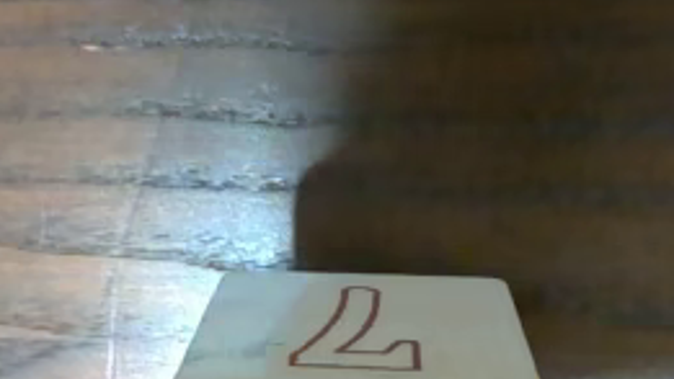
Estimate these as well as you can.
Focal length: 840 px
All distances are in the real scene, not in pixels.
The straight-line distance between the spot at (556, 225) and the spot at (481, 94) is two centimetres.
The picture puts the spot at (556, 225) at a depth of ten centimetres.
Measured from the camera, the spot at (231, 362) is seven centimetres away.
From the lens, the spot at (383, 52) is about ten centimetres away.
